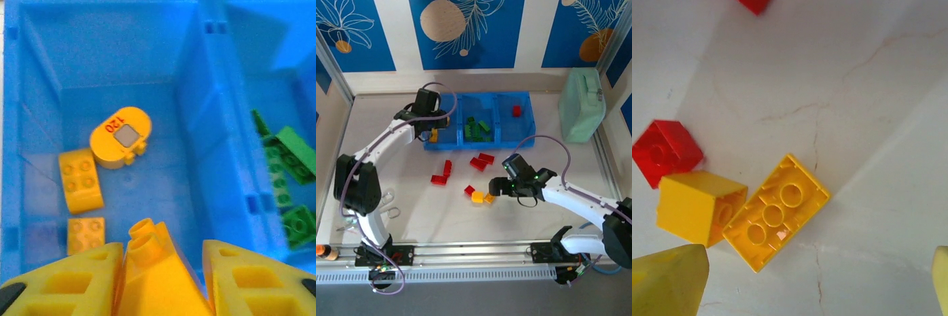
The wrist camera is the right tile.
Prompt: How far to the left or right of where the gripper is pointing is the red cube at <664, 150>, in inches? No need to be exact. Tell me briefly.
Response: Probably 4 inches left.

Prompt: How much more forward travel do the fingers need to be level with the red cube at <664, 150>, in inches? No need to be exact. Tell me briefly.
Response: Approximately 3 inches.

